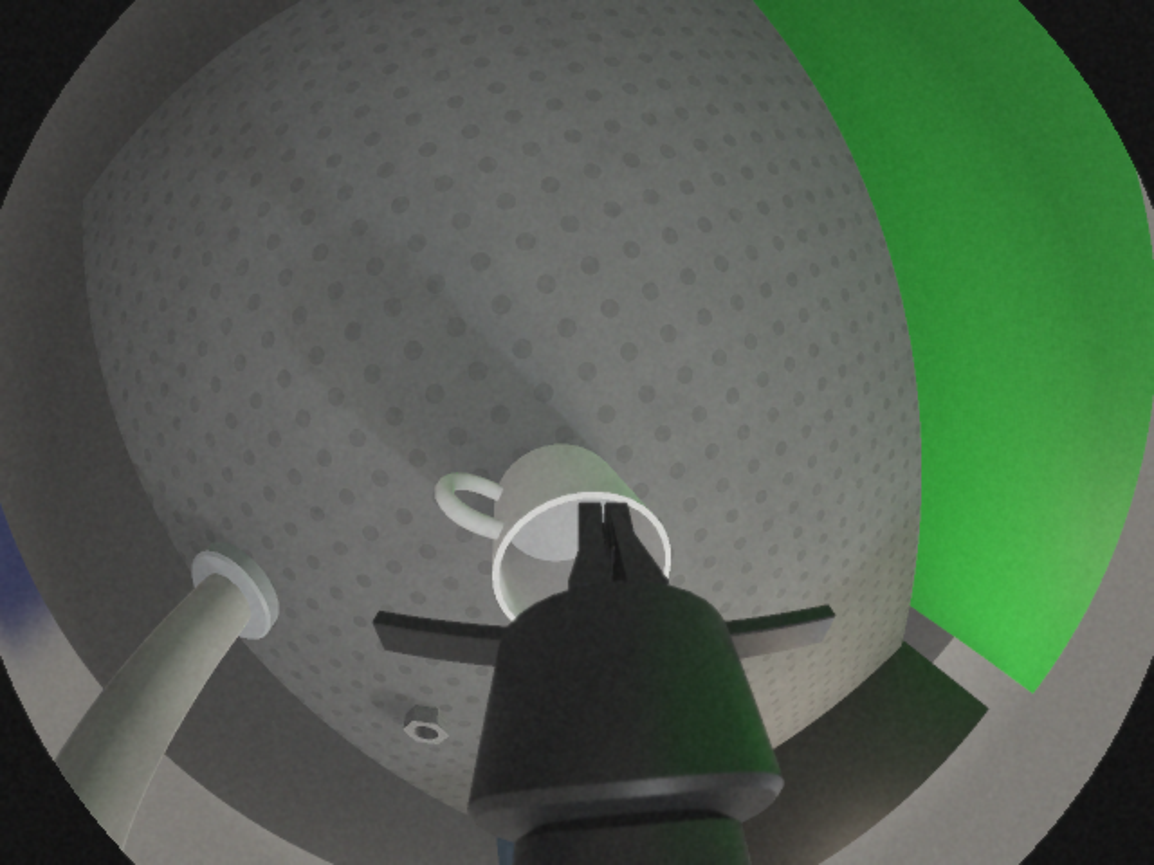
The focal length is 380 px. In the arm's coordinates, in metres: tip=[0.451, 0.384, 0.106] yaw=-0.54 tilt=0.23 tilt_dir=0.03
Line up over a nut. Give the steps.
Nut: at (426, 718)
Going straight down, the gripper lands at: (563, 456)
Gap right in the picture ~ -0.131 m
Gap up in the picture ~ -0.245 m
Picture right, in the arm's axes = (cos(yaw), sin(yaw)) = (cos(-0.54), sin(-0.54)) = (0.858, -0.514)
Picture up, in the arm's axes = (-sin(yaw), cos(yaw)) = (0.514, 0.858)
Move = gap right * picture right + gap up * picture up = -0.131 * (0.858, -0.514) + (-0.245) * (0.514, 0.858) = (-0.238, -0.143) m
Goal = tip + move = (0.451, 0.384) + (-0.238, -0.143) = (0.213, 0.241) m
Length of the move = sqrt((-0.238)**2 + (-0.143)**2) = 0.278 m
Already lined up (within 0.02 m)? 0.278 >= 0.02, so no
